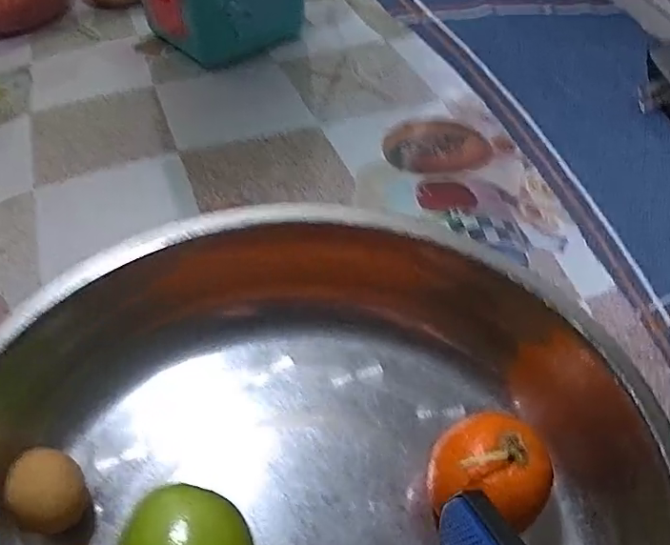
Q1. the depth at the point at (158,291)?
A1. Approximately 18.4 centimetres

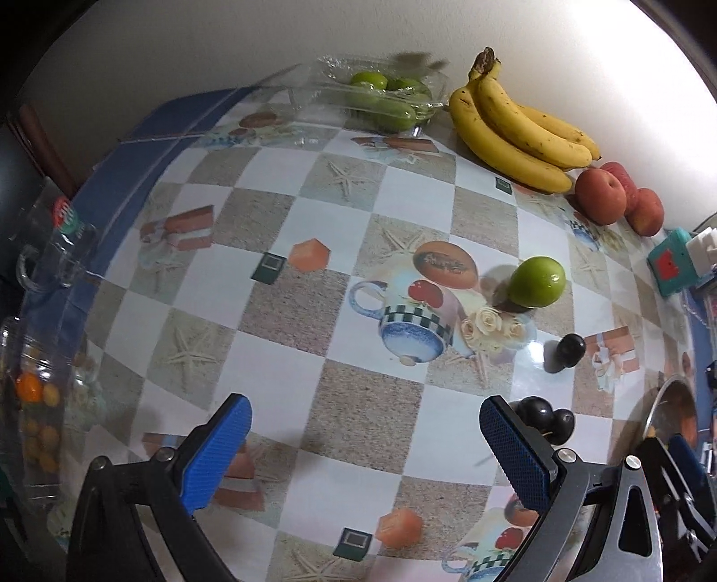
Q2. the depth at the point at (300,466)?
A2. Approximately 15.1 centimetres

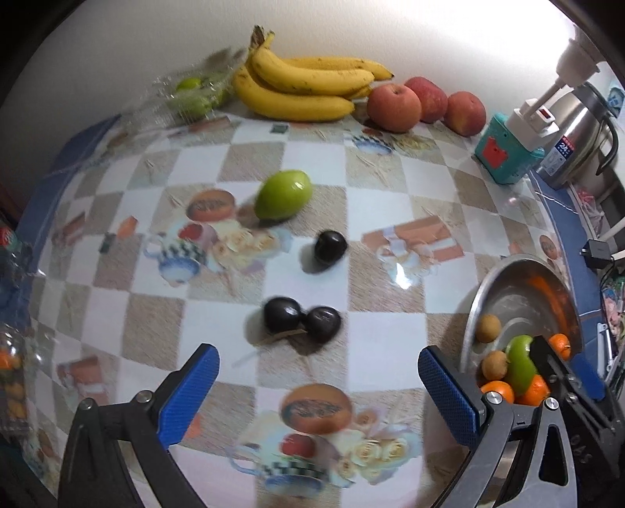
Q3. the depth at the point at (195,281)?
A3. Approximately 18.5 centimetres

